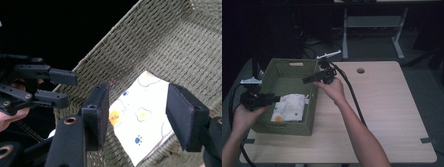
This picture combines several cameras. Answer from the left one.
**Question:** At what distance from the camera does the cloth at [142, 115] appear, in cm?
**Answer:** The depth is 28.9 cm.

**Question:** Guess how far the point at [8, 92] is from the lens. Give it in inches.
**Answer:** Maybe 7.8 in.

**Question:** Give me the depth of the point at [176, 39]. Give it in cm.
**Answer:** The camera is 34.6 cm from the point at [176, 39].

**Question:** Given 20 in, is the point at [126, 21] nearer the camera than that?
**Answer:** yes

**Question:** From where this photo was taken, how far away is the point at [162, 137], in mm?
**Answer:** Roughly 241 mm from the viewpoint.

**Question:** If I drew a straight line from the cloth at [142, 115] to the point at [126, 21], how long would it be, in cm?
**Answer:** roughly 20.0 cm

